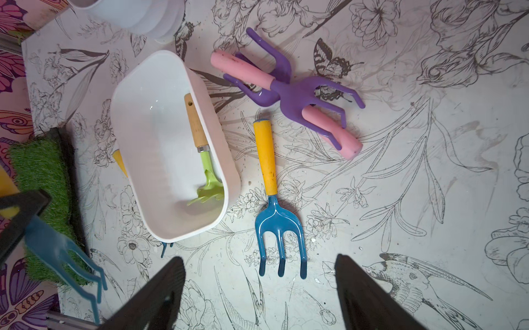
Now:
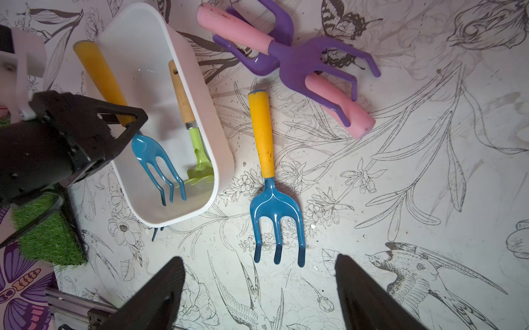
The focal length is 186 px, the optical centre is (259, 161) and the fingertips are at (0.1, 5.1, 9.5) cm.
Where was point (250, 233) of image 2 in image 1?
[255, 248]
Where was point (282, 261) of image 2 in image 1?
[285, 275]
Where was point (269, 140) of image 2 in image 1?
[272, 161]
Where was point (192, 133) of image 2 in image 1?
[203, 156]
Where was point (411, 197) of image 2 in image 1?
[399, 210]
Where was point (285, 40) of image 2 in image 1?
[284, 78]
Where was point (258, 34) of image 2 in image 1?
[262, 74]
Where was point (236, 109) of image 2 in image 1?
[242, 135]
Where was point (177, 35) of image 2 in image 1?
[192, 73]
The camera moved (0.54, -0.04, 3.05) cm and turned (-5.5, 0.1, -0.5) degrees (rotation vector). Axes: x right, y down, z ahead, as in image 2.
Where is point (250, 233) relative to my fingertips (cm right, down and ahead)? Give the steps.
Match in image 1: (255, 248)
Lens distortion: small
With the camera's turn undone = (255, 248) rotated by (5.5, -0.1, 0.5) degrees = (254, 227)
Parallax in y = 227 − 233 = -6 px, too small to triangulate
Depth by eye ≈ 27.8 cm
Right of the camera ≈ -1.4 cm
Down from the camera ≈ 10.0 cm
Offset = (right, down, depth) − fingertips = (-1.4, 10.0, 27.8) − (0.1, 5.1, 9.5) = (-1.5, 4.9, 18.3) cm
Between the fingers? no
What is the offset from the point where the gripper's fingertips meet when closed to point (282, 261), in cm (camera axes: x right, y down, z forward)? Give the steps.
Match in image 1: (285, 275)
Lens distortion: small
With the camera's turn undone = (285, 275) rotated by (5.5, -0.1, 0.5) degrees = (282, 252)
Parallax in y = 252 − 261 = -9 px, too small to triangulate
Depth by eye ≈ 26.7 cm
Right of the camera ≈ 3.2 cm
Down from the camera ≈ 13.4 cm
Offset = (right, down, depth) − fingertips = (3.2, 13.4, 26.7) − (0.1, 5.1, 9.5) = (3.1, 8.3, 17.2) cm
Between the fingers? no
